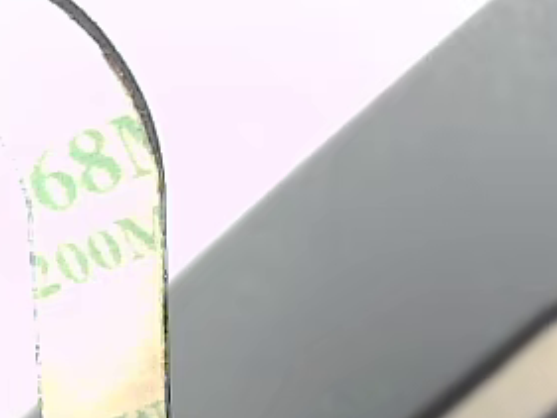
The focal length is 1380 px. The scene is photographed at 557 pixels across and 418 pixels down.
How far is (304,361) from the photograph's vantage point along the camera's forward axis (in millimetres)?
274

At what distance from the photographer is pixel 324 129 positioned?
26.0cm

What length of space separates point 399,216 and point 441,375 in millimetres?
34

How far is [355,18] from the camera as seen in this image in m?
0.253

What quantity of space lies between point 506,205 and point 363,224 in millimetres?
28

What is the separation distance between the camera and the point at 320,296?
26.9cm

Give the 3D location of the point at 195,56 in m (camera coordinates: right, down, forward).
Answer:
(-0.016, -0.029, 0.259)

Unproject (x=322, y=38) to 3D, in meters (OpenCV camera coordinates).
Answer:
(0.008, -0.032, 0.255)

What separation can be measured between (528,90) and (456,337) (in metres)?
0.051

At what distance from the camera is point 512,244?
261 millimetres

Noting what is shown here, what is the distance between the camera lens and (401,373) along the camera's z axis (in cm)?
27.1

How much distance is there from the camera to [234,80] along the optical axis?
0.852ft

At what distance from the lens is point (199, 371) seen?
277mm

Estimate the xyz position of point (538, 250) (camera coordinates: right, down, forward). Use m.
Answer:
(0.050, 0.008, 0.260)

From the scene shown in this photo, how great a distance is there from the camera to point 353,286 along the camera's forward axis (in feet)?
0.878

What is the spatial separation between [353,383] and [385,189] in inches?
1.61

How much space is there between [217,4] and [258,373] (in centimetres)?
7.5

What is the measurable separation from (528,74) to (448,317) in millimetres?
51
